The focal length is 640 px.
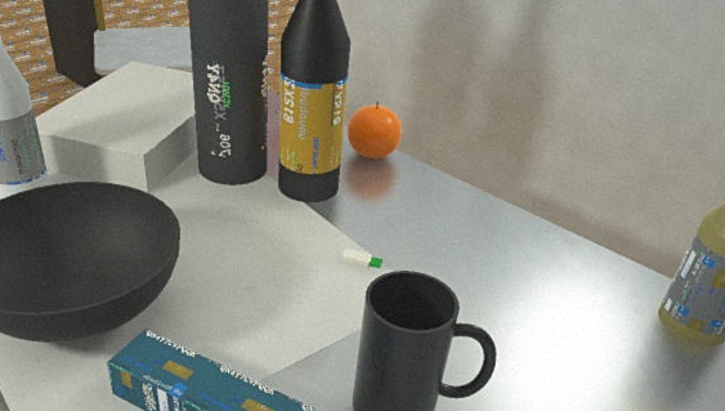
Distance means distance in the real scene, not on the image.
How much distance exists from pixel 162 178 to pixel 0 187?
0.181 meters

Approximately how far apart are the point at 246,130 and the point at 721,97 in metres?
0.591

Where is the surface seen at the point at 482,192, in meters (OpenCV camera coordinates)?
(0.153, -0.016, 0.836)

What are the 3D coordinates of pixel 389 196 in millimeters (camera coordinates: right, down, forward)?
(33, -11, 807)

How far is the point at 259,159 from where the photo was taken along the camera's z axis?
79.7 cm

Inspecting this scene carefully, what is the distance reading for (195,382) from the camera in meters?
0.477

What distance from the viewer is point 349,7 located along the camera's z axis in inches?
46.19

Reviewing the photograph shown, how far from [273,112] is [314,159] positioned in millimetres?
264

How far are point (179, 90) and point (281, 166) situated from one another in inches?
8.94

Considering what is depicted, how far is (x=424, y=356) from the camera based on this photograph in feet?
1.485

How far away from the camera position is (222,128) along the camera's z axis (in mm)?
752

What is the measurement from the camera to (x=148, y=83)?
0.905 meters

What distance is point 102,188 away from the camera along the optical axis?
635 millimetres

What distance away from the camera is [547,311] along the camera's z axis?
2.128ft

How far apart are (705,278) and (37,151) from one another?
0.683 m

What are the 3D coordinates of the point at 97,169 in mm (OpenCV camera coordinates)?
(-319, -43, 761)

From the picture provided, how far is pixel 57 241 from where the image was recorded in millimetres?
630
